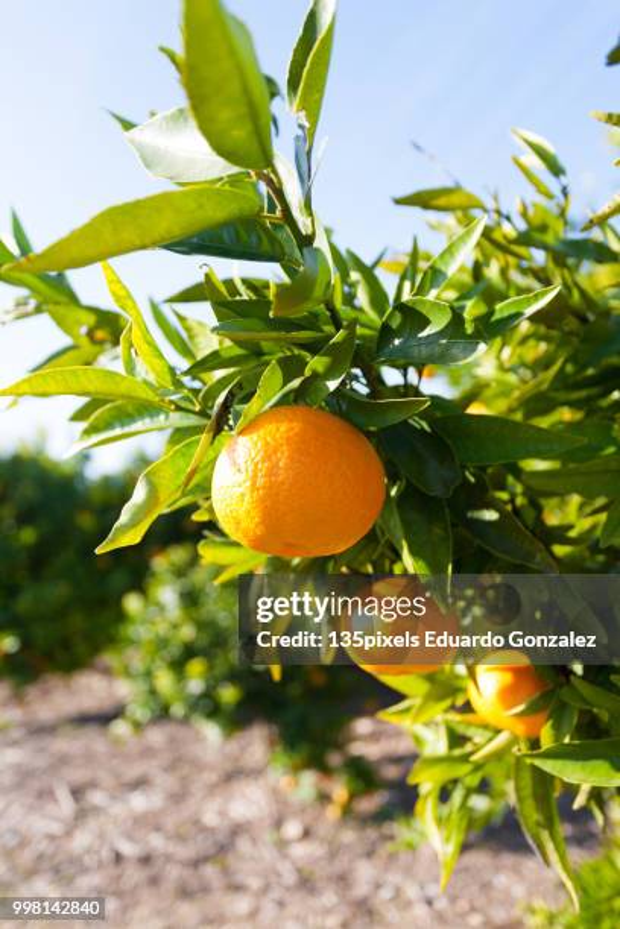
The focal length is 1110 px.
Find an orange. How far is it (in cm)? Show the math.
Position in the image: (298, 484)
Edge pixels: (213, 488), (383, 480)
Apparent size = √((383 - 213)² + (488 - 480)²) = 170 px
Physical size ≈ 6.9 cm
Distance from the camera = focal length · physical size / apparent size = 1110 · 6.9 / 170 = 45.1 cm
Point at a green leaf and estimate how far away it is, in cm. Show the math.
Position in the image: (143, 225)
Edge pixels: (12, 267), (256, 192)
Apparent size = √((256 - 12)² + (267 - 192)²) = 255 px
Physical size ≈ 8.8 cm
Distance from the camera = focal length · physical size / apparent size = 1110 · 8.8 / 255 = 38.3 cm
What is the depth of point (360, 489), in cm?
45.2
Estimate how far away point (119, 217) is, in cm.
37.3
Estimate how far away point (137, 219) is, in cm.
38.0
